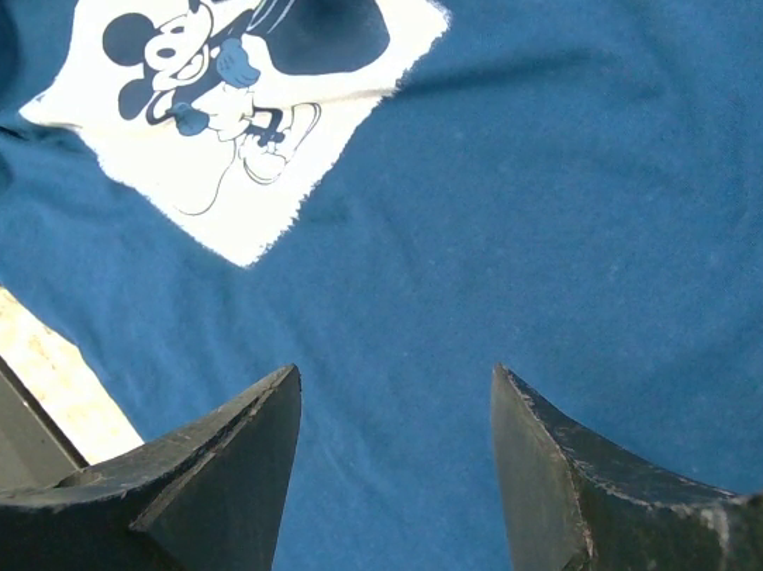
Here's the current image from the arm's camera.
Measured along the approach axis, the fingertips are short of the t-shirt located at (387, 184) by 125 millimetres.
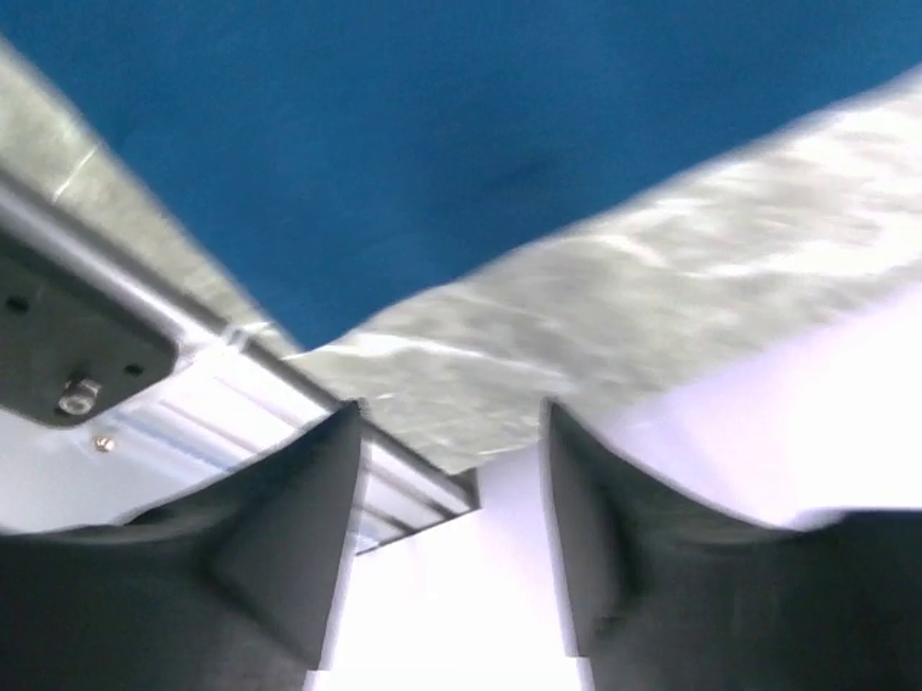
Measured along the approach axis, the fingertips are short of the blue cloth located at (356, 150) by 60 millimetres.
